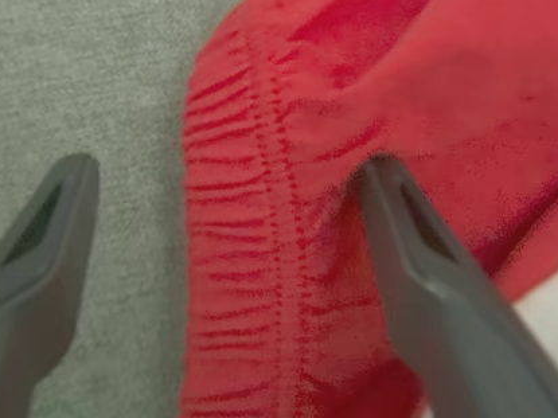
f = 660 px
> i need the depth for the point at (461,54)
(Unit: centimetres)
10.9 centimetres
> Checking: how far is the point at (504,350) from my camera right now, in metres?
0.076 metres
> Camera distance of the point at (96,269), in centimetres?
11.3 centimetres
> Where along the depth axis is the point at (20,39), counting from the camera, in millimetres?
118 millimetres
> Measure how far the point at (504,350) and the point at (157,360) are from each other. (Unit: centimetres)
6.0 centimetres
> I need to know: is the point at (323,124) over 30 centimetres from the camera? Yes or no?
no
